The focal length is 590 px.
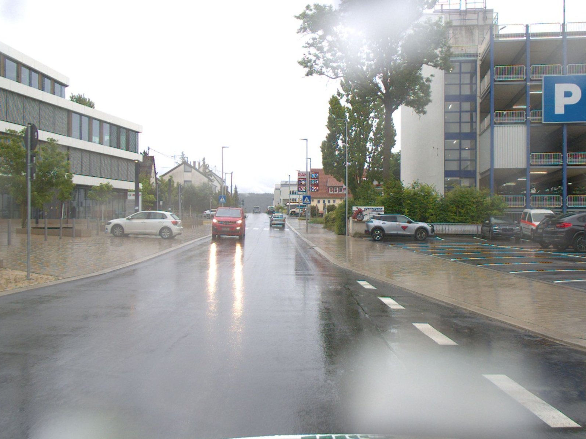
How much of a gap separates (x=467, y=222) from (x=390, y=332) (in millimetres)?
34053

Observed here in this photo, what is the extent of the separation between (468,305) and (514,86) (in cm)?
3862

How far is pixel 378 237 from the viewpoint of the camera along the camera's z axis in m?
35.4

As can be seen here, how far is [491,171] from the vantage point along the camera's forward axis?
43455 millimetres

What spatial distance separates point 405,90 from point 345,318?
3393cm

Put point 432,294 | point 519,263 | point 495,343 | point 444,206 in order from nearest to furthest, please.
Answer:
1. point 495,343
2. point 432,294
3. point 519,263
4. point 444,206

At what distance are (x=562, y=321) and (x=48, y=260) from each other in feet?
44.1

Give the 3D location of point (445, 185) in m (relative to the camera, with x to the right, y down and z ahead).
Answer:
(12.70, -2.70, 48.88)

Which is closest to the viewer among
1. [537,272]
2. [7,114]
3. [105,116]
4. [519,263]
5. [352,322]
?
[352,322]

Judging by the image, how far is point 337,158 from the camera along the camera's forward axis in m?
54.6

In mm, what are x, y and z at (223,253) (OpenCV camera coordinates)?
(-4228, 1985, 36411)

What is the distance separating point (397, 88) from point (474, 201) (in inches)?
360

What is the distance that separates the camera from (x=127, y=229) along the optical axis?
3200cm

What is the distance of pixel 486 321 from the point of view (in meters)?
8.87

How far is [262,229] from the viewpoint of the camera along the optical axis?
174ft

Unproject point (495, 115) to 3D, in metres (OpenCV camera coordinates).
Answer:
(18.43, -9.06, 52.96)

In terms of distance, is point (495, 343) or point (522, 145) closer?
point (495, 343)

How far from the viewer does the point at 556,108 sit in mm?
42421

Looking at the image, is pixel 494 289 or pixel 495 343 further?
pixel 494 289

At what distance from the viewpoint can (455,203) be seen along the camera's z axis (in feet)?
133

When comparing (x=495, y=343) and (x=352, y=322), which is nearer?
(x=495, y=343)

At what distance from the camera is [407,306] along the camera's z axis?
34.0ft

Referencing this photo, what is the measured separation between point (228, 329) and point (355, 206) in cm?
3376
